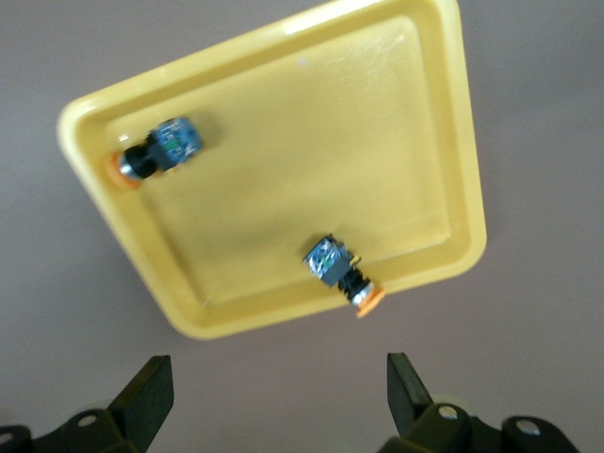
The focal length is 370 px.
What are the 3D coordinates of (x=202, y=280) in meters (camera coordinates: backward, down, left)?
(-0.400, 0.058, 0.111)

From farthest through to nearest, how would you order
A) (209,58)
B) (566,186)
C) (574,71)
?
1. (566,186)
2. (574,71)
3. (209,58)

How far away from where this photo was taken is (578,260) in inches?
15.06

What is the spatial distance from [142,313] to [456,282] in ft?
1.162

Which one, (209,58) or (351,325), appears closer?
(209,58)

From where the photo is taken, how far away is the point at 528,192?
34.9 centimetres

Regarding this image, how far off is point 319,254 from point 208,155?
0.458ft

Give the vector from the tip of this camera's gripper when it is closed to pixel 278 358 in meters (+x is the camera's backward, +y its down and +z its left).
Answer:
(-0.284, 0.100, 0.020)

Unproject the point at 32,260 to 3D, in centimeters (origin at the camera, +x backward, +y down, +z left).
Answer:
(-38.8, 3.4, 29.1)

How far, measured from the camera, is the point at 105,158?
0.329 meters

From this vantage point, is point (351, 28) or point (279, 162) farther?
point (279, 162)

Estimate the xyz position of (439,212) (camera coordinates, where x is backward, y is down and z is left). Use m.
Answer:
(-0.362, -0.015, -0.134)

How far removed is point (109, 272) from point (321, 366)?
271 mm

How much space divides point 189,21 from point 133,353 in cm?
37.5

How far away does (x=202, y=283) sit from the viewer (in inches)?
15.78

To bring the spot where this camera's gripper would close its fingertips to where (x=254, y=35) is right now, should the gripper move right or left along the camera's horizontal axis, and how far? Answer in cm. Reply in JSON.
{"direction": "left", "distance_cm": 2.6}

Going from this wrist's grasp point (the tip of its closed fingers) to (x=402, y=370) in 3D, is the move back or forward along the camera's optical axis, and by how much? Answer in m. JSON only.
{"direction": "back", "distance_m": 0.032}

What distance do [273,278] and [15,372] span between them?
36.3 centimetres

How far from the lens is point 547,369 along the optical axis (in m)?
0.453

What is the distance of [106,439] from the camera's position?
3.72 inches

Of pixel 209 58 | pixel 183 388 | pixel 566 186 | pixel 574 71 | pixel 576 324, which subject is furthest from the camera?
pixel 183 388

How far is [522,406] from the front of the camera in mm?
483

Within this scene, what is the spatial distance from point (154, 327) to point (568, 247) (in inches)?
18.25

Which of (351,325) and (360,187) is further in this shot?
(351,325)

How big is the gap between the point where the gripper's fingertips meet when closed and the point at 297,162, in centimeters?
21.3

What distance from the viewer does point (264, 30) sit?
0.269 meters

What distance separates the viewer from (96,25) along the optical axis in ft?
0.952
